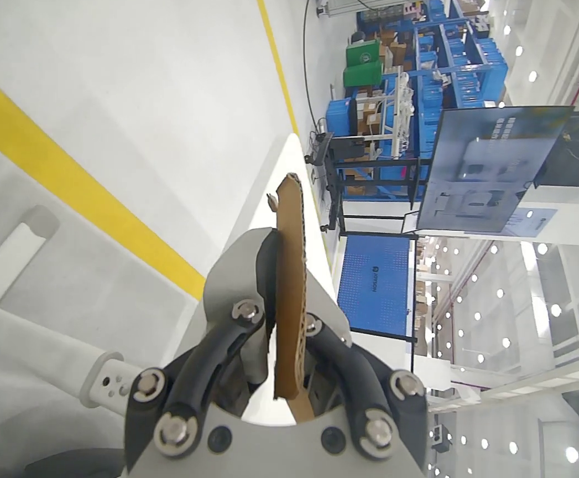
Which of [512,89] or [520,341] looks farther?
[512,89]

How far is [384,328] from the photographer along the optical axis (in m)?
3.364

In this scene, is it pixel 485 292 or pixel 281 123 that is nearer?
pixel 281 123

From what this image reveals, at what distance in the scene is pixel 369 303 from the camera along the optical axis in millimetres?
3602

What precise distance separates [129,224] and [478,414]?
267.76 inches

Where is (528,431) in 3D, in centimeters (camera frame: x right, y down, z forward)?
(356.7, 284.1, 357.0)

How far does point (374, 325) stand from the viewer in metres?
3.421

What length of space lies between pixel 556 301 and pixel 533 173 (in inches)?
116.31

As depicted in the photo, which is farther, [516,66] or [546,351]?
[516,66]

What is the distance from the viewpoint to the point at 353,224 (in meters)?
4.086

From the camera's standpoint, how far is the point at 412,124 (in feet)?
11.094

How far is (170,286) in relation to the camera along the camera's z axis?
0.941 meters

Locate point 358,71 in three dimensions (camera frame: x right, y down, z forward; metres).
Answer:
(0.972, -2.359, 3.801)

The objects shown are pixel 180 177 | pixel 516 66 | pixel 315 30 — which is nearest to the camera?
pixel 180 177

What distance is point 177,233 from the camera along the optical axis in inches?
38.27

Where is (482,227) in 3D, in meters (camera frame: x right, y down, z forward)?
(1.943, -0.121, 2.676)

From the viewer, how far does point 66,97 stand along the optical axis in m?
0.600

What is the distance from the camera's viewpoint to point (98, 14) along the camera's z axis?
0.653m

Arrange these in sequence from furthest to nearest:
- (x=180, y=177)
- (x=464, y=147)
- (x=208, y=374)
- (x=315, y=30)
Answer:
(x=315, y=30) → (x=464, y=147) → (x=180, y=177) → (x=208, y=374)

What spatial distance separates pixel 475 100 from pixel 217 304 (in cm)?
448.5

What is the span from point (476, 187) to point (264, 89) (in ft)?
6.419

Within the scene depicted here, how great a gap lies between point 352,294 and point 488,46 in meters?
3.989

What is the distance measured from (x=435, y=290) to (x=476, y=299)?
0.816 metres
